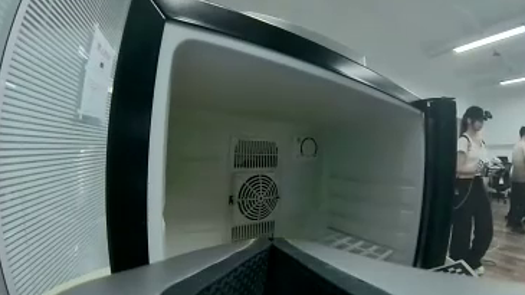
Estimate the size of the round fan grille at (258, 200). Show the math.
Physical size ≈ 8.4 cm
Opposite edges: (258, 174), (258, 220)
Apparent size = 220 - 174 = 46 px
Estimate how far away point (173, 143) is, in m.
0.30
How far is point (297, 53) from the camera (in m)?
0.17
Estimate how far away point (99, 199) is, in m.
1.09
